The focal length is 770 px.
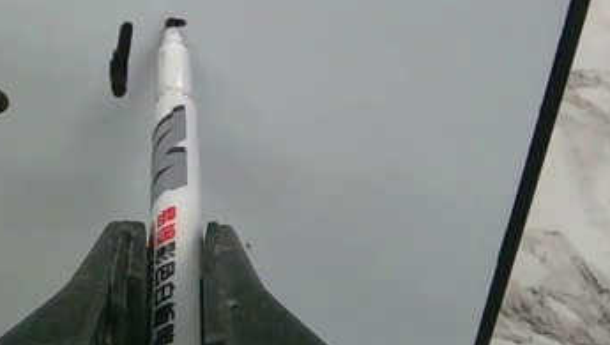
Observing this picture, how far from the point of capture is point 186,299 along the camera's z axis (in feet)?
0.400

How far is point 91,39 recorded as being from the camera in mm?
189

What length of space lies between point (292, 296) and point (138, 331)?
13.4 centimetres

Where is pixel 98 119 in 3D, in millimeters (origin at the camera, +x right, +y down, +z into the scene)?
(-56, -14, 201)

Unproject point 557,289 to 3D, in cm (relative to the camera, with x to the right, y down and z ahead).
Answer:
(11.8, 5.5, 38.3)

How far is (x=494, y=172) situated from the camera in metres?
0.236

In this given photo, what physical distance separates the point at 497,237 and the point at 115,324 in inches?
7.00

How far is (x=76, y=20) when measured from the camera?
0.609ft

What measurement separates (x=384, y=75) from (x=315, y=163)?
1.26 inches

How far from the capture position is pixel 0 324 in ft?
0.773

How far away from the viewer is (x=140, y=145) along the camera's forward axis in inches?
8.19

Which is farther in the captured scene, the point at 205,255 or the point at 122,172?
the point at 122,172

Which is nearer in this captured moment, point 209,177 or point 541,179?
point 209,177

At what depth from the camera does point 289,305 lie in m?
0.248

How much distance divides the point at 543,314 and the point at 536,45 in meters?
0.194

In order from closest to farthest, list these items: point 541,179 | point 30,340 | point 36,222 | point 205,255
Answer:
point 30,340 → point 205,255 → point 36,222 → point 541,179

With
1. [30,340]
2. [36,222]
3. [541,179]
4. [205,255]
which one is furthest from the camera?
[541,179]

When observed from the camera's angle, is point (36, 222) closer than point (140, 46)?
No

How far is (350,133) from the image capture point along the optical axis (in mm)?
219

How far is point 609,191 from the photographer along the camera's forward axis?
0.411 meters

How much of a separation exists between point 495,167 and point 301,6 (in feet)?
0.261

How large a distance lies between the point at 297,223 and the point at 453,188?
4.8 centimetres

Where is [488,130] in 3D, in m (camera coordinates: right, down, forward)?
(0.051, -0.012, 0.227)
